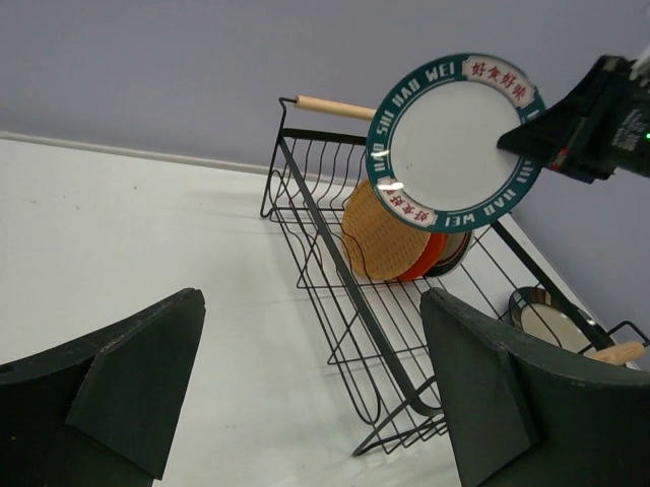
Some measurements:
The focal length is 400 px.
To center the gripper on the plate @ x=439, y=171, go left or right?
Right.
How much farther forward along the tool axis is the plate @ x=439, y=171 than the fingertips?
About 0.270 m.
